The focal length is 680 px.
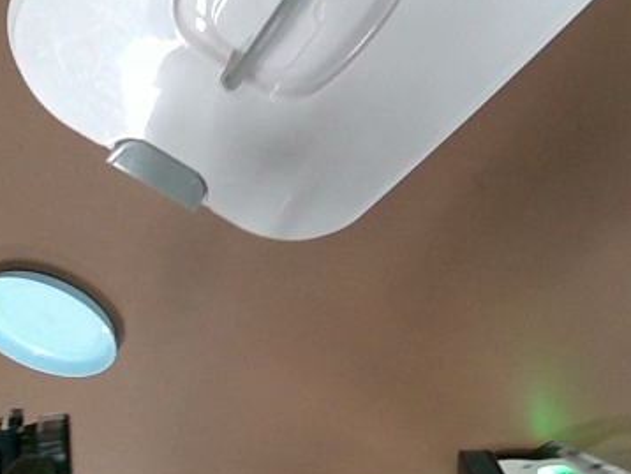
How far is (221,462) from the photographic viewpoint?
39.84 inches

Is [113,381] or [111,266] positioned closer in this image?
[111,266]

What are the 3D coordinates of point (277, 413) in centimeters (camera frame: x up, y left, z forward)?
(-22.9, 5.0, 89.3)

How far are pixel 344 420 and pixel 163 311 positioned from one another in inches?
10.89

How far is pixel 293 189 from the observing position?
424mm

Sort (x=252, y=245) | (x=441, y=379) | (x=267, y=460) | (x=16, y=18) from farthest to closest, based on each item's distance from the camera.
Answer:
1. (x=267, y=460)
2. (x=441, y=379)
3. (x=252, y=245)
4. (x=16, y=18)

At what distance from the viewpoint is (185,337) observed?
0.81 metres

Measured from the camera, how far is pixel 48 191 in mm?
672

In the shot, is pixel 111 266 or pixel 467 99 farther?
pixel 111 266

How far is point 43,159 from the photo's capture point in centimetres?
64.4

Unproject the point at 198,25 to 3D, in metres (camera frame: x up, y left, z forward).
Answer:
(0.112, 0.062, 0.357)

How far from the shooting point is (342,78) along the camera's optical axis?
14.45 inches

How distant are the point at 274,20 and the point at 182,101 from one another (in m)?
0.08

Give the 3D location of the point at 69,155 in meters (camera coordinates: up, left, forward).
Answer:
(0.077, 0.232, 0.635)

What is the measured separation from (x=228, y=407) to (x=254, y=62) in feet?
2.07

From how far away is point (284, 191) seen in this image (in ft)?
1.40

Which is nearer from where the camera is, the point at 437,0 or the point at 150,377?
the point at 437,0

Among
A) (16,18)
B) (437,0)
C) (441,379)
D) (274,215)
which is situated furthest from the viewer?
(441,379)

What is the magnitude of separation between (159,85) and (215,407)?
2.001 ft

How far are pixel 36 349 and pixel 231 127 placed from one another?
603 millimetres

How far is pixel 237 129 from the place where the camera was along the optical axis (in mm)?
397

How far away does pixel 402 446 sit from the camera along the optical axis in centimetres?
90.3
